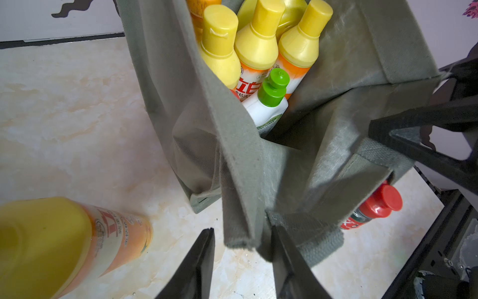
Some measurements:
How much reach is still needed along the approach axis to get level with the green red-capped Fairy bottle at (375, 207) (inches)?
1.9 in
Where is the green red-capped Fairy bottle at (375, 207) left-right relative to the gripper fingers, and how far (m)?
0.121 m to the right
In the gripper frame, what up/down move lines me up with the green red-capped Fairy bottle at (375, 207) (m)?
0.028 m down
